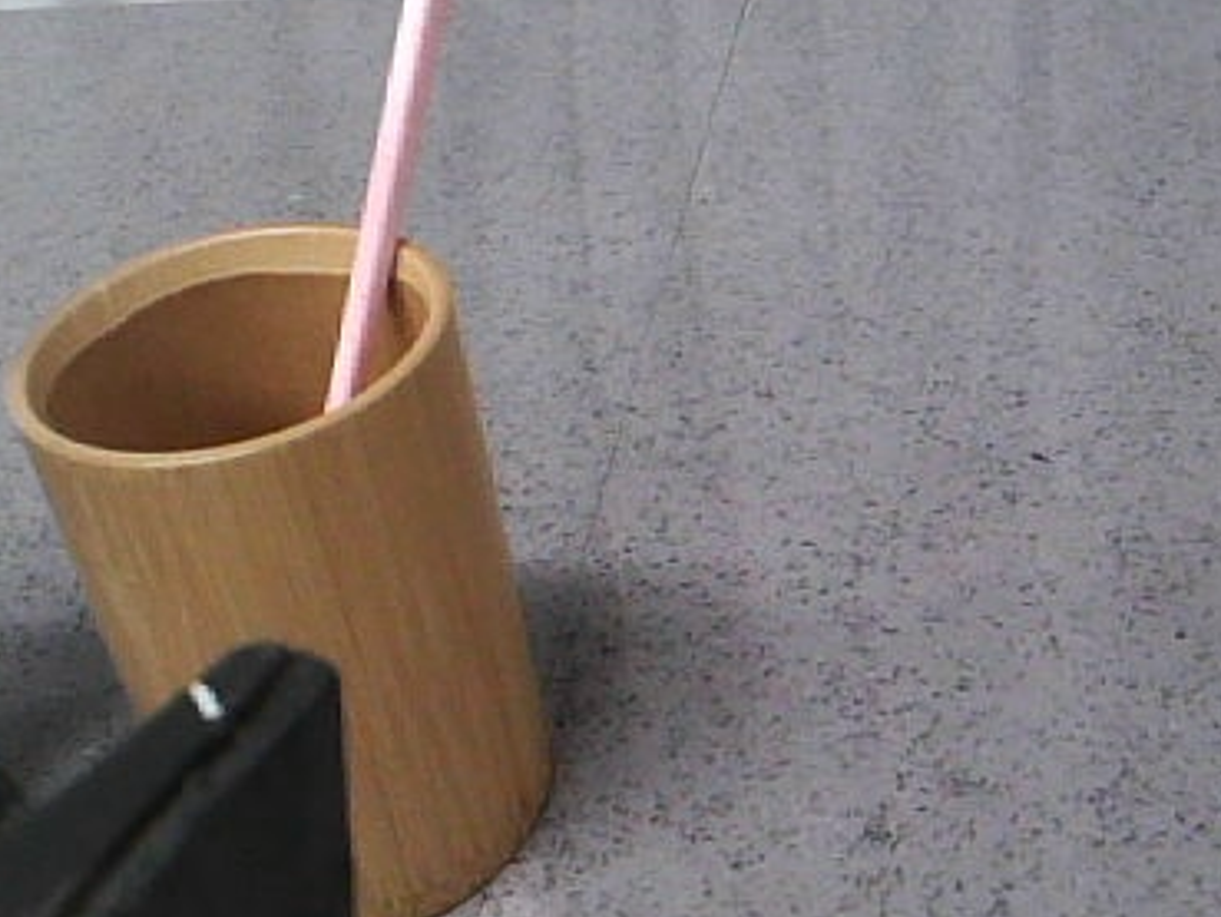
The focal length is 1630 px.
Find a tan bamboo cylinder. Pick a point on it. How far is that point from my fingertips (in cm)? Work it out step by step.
Where the fingertips would meet: at (795, 750), depth ≈ 11.7 cm
Tan bamboo cylinder: at (229, 514), depth ≈ 28.2 cm
Ahead = object depth − fingertip depth = 28.2 − 11.7 = 16.5 cm
Right of the fingertips ≈ -9.3 cm
Down from the fingertips ≈ 0.5 cm
Straight-line distance = √(ahead² + right² + down²) = √(16.5² + (-9.3)² + 0.5²) = 18.9 cm
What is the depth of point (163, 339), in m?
0.338
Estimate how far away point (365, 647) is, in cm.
30.5
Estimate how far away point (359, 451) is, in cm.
28.7
